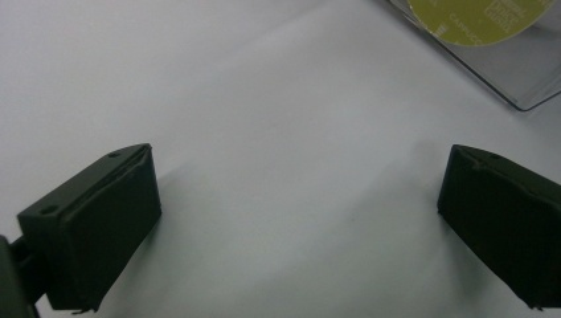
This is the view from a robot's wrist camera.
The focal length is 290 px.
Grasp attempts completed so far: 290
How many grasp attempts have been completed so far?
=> 290 grasp attempts
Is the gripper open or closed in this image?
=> The gripper is open.
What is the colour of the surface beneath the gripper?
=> White
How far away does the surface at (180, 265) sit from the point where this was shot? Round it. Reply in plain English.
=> That's 0.09 meters.
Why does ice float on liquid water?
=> Ice floats because it is less dense than liquid water.
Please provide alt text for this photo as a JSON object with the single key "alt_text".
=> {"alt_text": "Two dark gripper fingers above a plain white surface, with part of a clear container and a round yellow-green lid at the upper right."}
